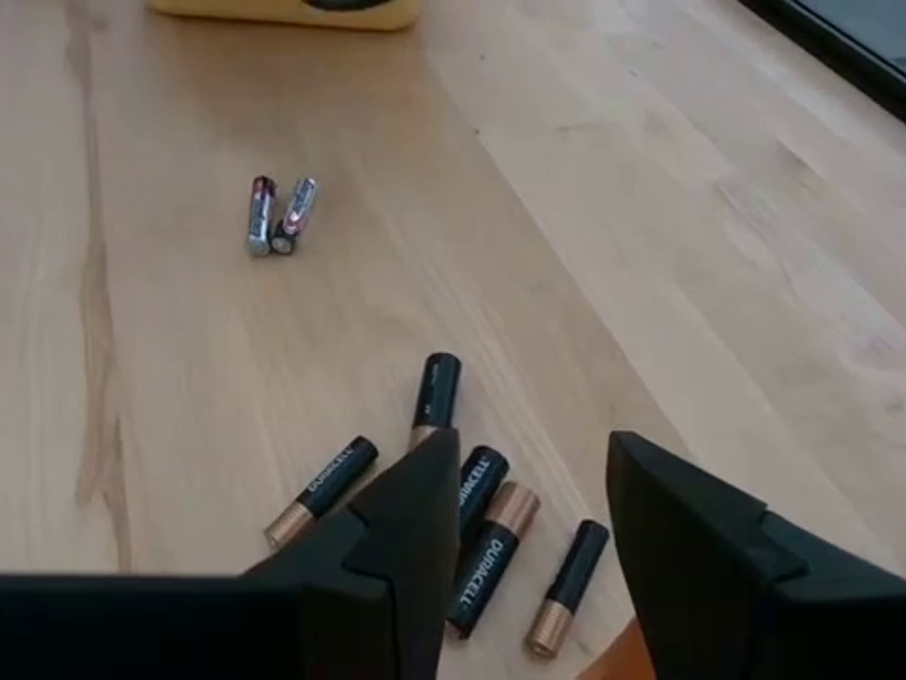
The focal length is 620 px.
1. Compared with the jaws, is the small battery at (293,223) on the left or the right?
Left, as far as I can tell.
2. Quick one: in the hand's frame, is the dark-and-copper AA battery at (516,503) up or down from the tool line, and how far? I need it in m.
Shift 0.06 meters down.
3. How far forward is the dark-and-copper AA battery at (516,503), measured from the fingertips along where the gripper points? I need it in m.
Still 0.07 meters.
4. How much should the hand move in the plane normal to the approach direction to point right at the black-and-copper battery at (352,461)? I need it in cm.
It's 5 centimeters left and 5 centimeters down.
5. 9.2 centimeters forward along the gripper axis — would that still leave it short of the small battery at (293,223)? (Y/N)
Y
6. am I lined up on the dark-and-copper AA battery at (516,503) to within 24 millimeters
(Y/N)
N
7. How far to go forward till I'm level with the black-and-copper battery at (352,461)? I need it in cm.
8 centimeters or so.
